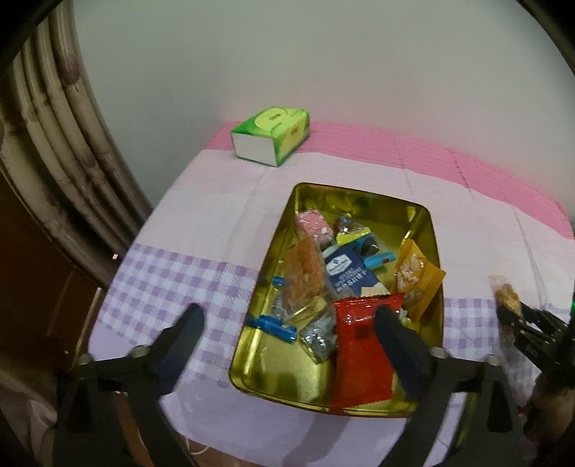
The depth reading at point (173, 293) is 23.8cm.
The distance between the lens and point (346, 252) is 24.0cm.
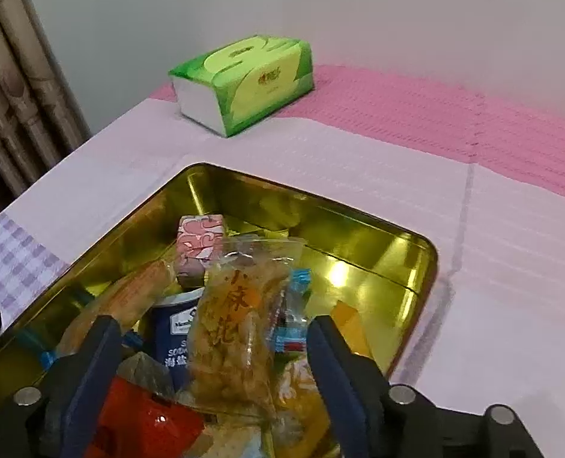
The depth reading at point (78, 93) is 82.2cm.
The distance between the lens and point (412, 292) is 21.0cm.
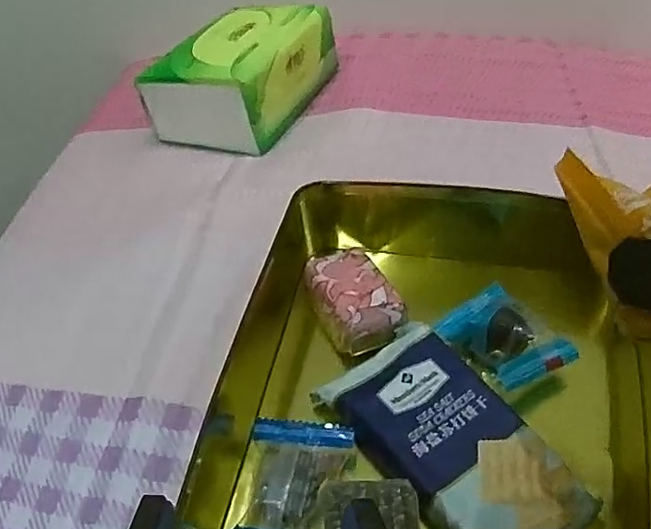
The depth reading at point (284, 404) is 24.4cm.
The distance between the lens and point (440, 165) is 35.7cm.
